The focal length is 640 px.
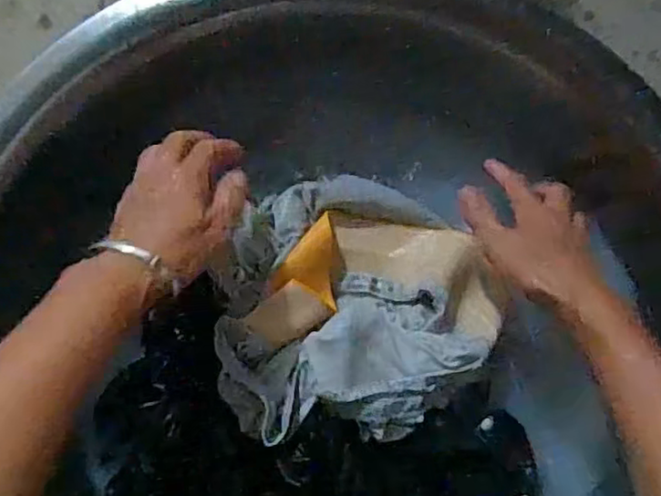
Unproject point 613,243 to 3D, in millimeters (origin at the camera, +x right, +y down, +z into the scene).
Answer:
(214, -3, 481)

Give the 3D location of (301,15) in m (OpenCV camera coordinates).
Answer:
(-0.021, -0.171, 0.471)

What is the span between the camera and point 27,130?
0.41 meters

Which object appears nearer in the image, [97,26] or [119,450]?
[97,26]

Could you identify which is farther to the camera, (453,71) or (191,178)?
(453,71)

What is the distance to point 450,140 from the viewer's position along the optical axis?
0.52m

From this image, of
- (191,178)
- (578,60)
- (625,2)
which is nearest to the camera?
(191,178)

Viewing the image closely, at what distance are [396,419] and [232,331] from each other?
0.452ft

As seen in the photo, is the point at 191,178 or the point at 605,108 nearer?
the point at 191,178

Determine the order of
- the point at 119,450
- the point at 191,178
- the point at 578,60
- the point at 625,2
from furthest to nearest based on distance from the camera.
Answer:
the point at 625,2 → the point at 119,450 → the point at 578,60 → the point at 191,178

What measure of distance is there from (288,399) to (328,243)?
123 millimetres

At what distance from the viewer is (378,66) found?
0.50 meters

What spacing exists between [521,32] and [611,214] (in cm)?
15.1

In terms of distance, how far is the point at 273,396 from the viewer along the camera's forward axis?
472 millimetres

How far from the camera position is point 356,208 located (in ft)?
1.74

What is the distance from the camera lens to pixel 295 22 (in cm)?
47.3

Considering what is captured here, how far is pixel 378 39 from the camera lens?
49.4cm

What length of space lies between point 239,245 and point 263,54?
145 mm

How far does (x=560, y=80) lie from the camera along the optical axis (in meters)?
0.47

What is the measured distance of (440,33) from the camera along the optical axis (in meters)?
0.49

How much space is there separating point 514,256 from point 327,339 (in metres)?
0.14

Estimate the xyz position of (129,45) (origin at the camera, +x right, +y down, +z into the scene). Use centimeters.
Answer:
(-13.2, -13.3, 42.5)

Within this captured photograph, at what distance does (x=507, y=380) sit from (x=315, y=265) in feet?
0.61
